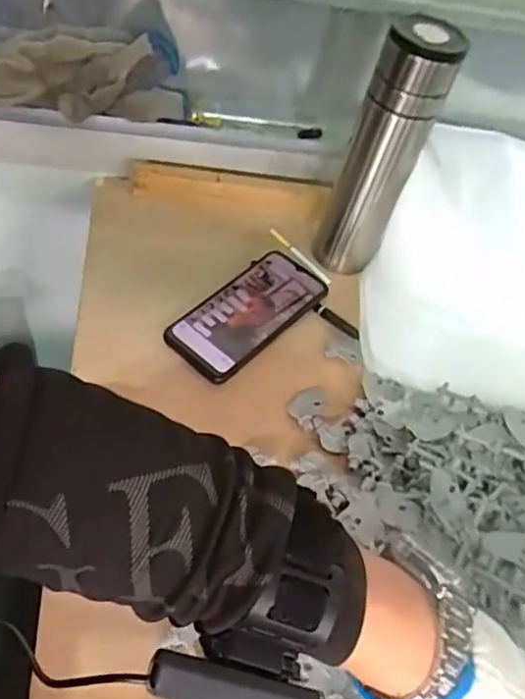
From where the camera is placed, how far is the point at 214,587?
0.727 ft

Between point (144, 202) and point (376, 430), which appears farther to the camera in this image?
point (144, 202)

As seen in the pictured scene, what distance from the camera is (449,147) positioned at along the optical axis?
0.56 m

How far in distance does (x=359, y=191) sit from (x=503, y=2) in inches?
8.36

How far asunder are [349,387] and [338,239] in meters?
0.18

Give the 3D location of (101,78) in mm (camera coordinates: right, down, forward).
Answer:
(-154, -258, 554)

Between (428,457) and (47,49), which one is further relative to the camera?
(47,49)

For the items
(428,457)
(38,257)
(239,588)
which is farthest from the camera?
(38,257)

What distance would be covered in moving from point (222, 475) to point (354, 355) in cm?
35.2

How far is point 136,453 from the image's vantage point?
0.755ft

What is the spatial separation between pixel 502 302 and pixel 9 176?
551 mm

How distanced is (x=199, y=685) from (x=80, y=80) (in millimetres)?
539

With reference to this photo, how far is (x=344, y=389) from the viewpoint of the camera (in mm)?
537

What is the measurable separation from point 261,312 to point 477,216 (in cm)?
23.1

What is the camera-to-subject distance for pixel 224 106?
2.106ft

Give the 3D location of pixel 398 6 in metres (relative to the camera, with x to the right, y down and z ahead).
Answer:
(0.122, -0.308, 0.541)

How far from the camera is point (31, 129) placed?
1.841 ft

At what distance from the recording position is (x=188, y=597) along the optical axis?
221 mm

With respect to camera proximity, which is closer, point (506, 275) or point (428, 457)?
point (428, 457)

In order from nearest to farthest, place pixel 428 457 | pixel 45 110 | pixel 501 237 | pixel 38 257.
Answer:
pixel 428 457, pixel 45 110, pixel 501 237, pixel 38 257

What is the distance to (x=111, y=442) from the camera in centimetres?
22.2

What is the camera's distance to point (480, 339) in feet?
1.97

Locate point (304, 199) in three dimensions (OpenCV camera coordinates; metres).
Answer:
(0.047, -0.169, 0.668)
